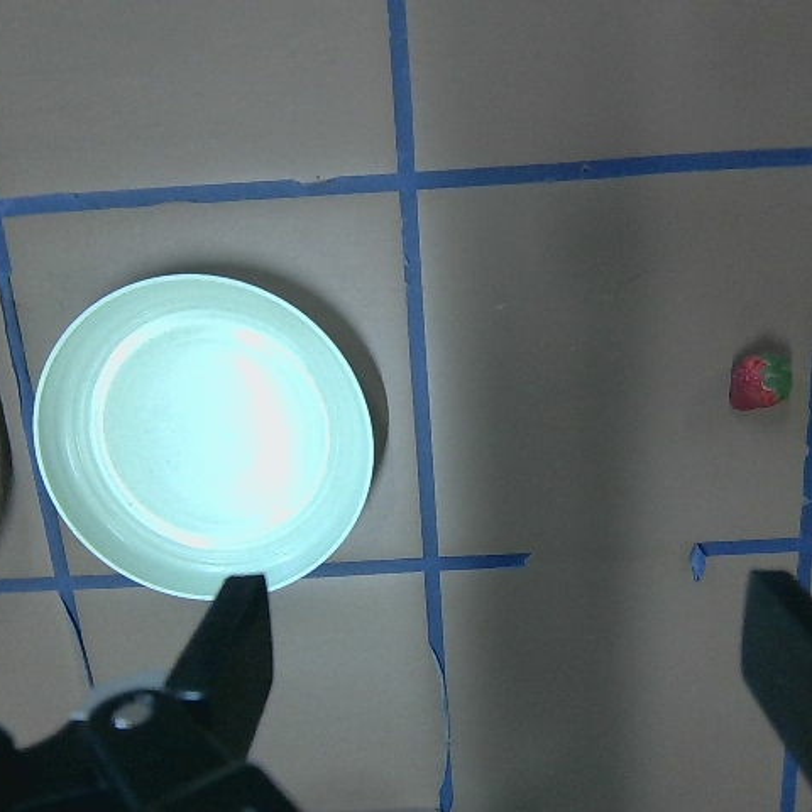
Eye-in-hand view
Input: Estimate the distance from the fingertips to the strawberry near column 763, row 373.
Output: 334mm
